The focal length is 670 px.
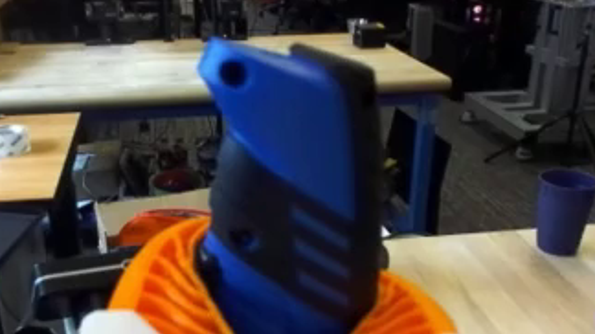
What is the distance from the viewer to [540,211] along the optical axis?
91.9cm

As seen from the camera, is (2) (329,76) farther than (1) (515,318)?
No

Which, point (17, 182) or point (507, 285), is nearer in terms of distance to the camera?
point (507, 285)

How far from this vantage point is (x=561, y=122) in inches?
148.72

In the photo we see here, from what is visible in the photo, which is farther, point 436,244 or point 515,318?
point 436,244

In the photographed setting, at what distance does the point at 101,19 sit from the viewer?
2.798m

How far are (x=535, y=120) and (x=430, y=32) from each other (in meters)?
1.305

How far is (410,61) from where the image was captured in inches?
102.24

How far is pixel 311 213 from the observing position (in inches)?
5.82

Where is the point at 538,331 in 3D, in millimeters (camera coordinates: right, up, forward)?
(268, -184, 746)

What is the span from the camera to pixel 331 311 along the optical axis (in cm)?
15.0

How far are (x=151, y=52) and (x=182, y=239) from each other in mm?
2581

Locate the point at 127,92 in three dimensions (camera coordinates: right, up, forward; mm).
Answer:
(-528, 229, 2090)

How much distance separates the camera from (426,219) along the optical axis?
8.395 feet

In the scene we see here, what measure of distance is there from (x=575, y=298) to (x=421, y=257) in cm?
19.4

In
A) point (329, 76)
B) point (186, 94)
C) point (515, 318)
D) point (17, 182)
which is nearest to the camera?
point (329, 76)

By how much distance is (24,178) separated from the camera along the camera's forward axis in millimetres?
1421

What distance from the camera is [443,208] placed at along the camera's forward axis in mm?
3088

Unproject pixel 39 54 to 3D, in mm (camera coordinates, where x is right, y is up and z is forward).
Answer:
(-986, 429, 2568)

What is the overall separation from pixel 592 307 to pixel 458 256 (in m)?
0.178

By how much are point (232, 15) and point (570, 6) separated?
5.849 feet

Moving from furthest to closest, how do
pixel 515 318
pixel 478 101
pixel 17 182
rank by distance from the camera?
pixel 478 101
pixel 17 182
pixel 515 318

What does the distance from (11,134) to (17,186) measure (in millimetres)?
219
